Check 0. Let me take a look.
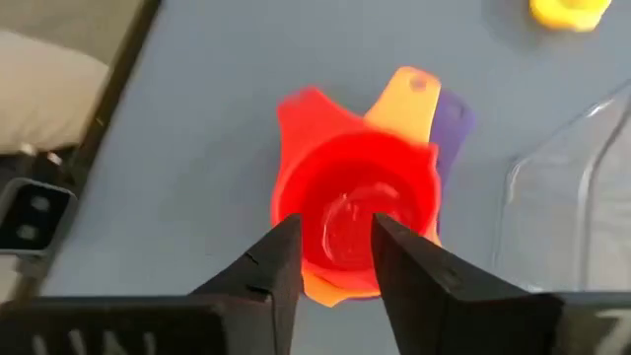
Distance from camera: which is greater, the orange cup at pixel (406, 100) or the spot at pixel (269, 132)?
spot at pixel (269, 132)

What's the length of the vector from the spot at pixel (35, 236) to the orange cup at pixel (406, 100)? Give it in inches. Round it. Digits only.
9

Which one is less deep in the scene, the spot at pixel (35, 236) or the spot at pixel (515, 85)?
spot at pixel (35, 236)

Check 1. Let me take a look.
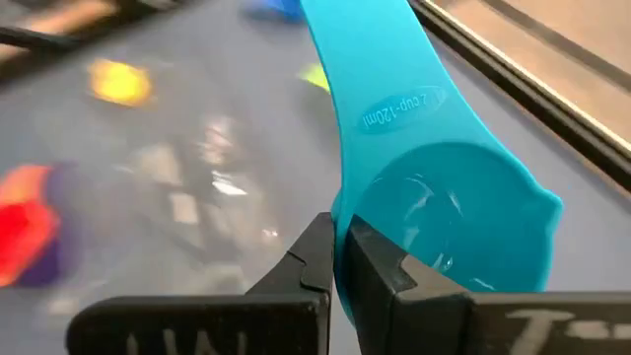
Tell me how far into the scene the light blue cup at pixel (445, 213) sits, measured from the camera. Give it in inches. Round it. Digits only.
5

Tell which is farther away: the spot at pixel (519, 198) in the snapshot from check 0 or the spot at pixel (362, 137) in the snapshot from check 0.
spot at pixel (519, 198) in the snapshot from check 0

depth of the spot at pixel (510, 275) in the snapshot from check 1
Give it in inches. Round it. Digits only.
4

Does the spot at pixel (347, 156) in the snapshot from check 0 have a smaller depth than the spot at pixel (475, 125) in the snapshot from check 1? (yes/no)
no

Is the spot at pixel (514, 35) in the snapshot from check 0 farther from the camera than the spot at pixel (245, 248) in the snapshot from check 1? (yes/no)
no

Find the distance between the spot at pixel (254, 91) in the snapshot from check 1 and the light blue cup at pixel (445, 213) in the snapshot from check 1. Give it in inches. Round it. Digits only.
13

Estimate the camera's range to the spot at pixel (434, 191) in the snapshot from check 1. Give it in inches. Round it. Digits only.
5

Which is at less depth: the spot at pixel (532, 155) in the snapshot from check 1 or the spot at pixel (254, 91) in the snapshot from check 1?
spot at pixel (532, 155) in the snapshot from check 1

